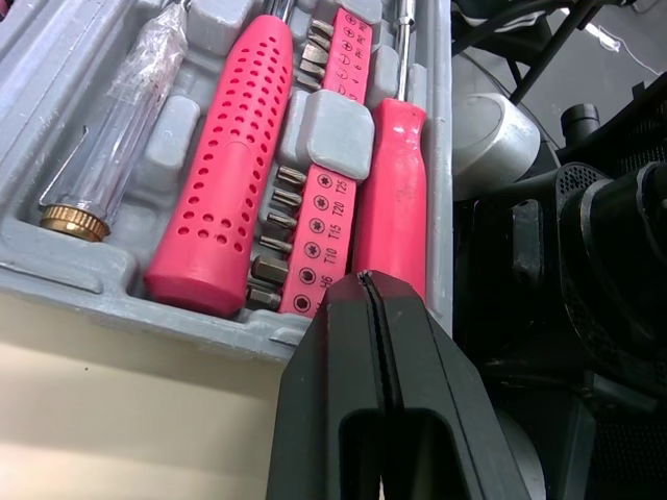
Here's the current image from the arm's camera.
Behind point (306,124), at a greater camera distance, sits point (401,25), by 4.7cm.
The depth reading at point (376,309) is 7.3cm.
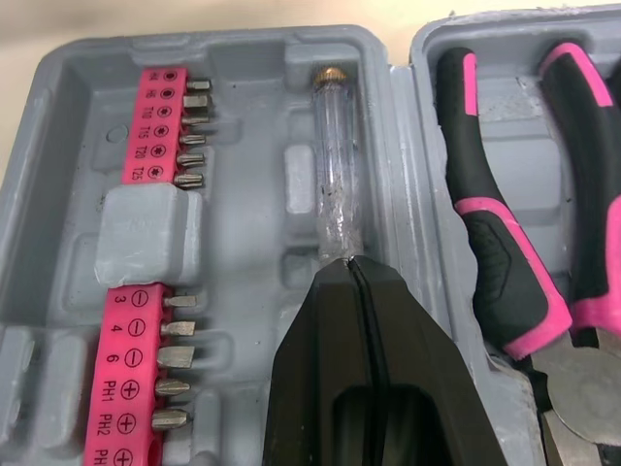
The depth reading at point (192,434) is 10.1cm.
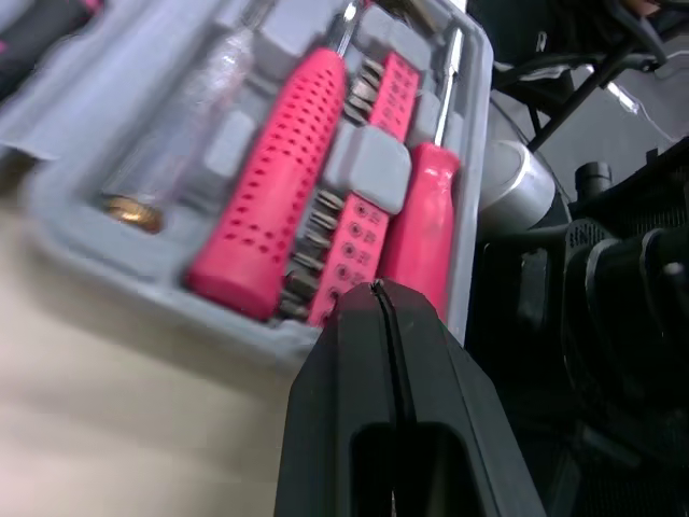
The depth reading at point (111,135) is 10.2cm.
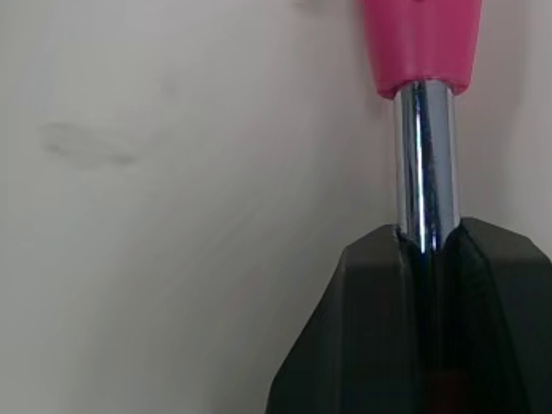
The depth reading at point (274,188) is 12.1cm.
